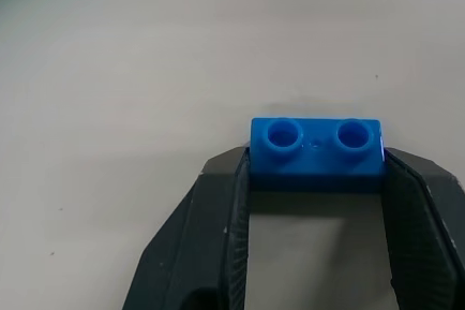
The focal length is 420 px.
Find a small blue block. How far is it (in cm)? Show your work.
Position in the image: (317, 153)
Endpoints: (250, 155), (384, 155)
Size in the image = 384 - 250 = 134 px
Real size ≈ 3.2 cm
Distance from the camera = focal length × real size / size in the image = 420 × 3.2 / 134 = 10.0 cm
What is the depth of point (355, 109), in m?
0.112
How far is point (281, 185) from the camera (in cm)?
9.9
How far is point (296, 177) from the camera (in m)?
0.098
